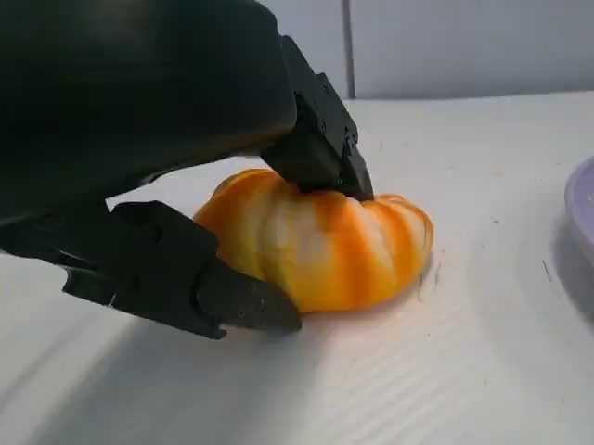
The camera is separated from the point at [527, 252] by 18 centimetres.
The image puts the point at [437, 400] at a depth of 12 centimetres.
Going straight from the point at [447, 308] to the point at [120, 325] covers 15 centimetres.
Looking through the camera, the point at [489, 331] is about 14 centimetres away.
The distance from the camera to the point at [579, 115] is 34 centimetres.
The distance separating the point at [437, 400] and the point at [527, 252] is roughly 10 centimetres.
